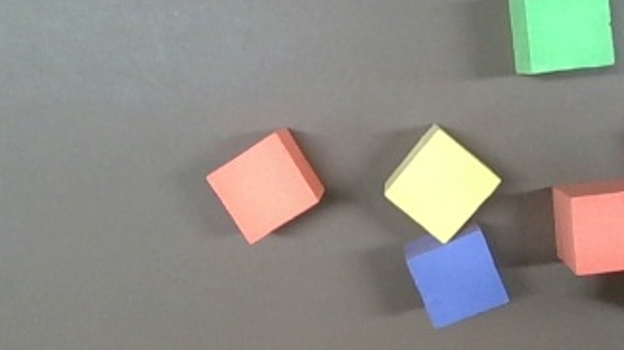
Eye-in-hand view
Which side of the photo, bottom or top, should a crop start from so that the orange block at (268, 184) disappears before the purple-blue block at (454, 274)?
top
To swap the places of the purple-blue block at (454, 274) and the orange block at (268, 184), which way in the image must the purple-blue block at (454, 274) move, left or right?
left
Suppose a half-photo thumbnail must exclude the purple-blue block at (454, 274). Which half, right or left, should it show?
left
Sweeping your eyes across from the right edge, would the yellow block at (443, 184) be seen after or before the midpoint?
before
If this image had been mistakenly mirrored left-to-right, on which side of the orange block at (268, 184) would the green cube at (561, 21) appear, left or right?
left
